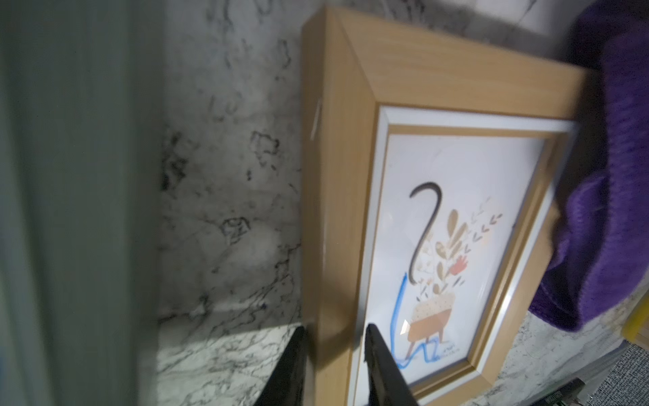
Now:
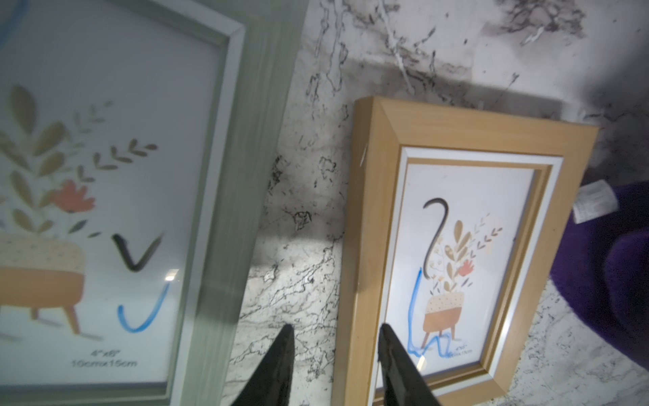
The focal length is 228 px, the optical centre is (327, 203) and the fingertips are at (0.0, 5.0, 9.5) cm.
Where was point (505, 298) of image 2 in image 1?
[499, 292]
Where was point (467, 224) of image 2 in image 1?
[464, 213]
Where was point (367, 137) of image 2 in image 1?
[320, 88]
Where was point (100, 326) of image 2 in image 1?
out of view
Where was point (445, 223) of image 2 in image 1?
[437, 215]
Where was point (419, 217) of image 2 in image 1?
[404, 210]
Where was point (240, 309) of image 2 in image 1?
[160, 361]
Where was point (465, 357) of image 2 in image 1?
[452, 357]
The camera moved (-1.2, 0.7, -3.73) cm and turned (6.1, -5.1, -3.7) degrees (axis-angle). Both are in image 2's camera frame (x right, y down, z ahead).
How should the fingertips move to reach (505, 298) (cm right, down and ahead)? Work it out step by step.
Same point in image 1: (499, 292)
Lens distortion: small
Corrected for the turn = (499, 292) rotated by (-6.1, 5.1, 3.7) degrees = (536, 343)
Parallax in y = 343 - 298 = 45 px
Pixels from centre = 343 - 203 = 140 px
Depth = (focal length · move down - pixels from centre · move ahead) / parallax = (228 · 0.7 - 140 · (-3.73)) / 45 = (159.6 - (-522.2)) / 45 = 681.8 / 45 = 15.2 cm
Right of the camera ≈ 11.8 cm
Down from the camera ≈ 6.0 cm
From the fingertips = (right, down, depth) - fingertips = (11.8, 6.0, 15.2) - (0.0, 5.0, 9.5) = (11.8, 1.0, 5.7) cm
Between the fingers? no
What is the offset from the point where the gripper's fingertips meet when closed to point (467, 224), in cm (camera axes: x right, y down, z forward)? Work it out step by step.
Same point in image 1: (464, 213)
Lens distortion: small
Corrected for the turn = (464, 213) rotated by (-6.1, 5.1, 3.7) degrees = (493, 249)
Parallax in x = 493 - 467 = 26 px
Pixels from centre = 493 - 327 = 166 px
Depth = (focal length · move right - pixels from centre · move ahead) / parallax = (228 · (-1.2) - 166 · (-3.73)) / 26 = (-273.6 - (-619.18)) / 26 = 345.58 / 26 = 13.3 cm
Right of the camera = (x - centre x) · depth / focal length = (467 - 327) · 13.3 / 228 = 8.2 cm
Down from the camera = (y - centre y) · depth / focal length = (224 - 203) · 13.3 / 228 = 1.2 cm
From the fingertips = (right, down, depth) - fingertips = (8.2, 1.2, 13.3) - (0.0, 5.0, 9.5) = (8.2, -3.8, 3.8) cm
Between the fingers? no
